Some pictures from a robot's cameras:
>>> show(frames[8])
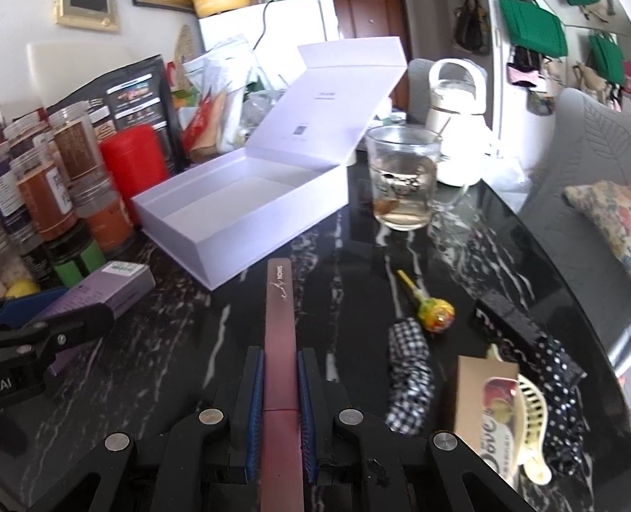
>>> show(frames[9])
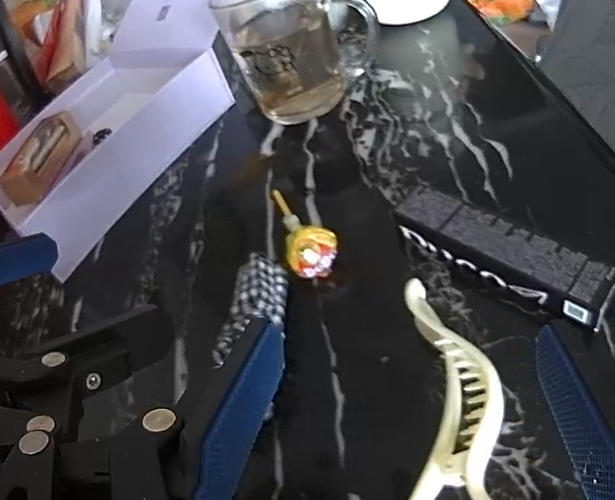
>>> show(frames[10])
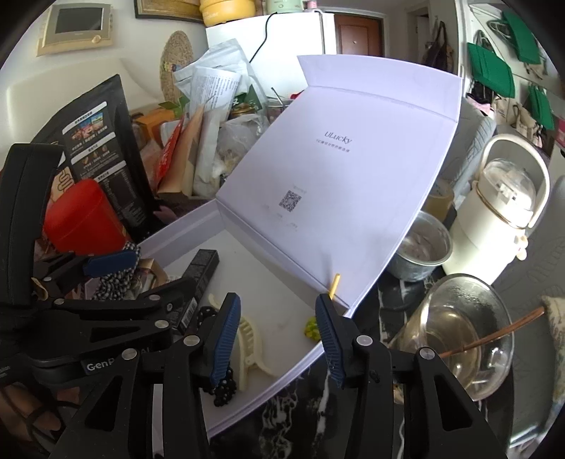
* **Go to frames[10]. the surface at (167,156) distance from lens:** 277 mm
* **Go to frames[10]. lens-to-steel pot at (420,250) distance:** 246 mm
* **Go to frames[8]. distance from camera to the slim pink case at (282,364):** 115 mm
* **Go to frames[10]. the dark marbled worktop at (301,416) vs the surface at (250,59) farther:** the surface at (250,59)
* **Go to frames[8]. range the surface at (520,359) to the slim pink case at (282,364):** 204 mm
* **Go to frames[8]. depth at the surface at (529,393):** 159 mm
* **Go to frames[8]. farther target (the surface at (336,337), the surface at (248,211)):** the surface at (248,211)
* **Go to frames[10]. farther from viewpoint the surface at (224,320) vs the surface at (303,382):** the surface at (303,382)
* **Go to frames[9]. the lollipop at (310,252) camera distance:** 235 mm
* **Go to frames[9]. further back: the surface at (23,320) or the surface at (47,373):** the surface at (23,320)
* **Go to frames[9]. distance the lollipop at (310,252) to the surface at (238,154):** 155 mm
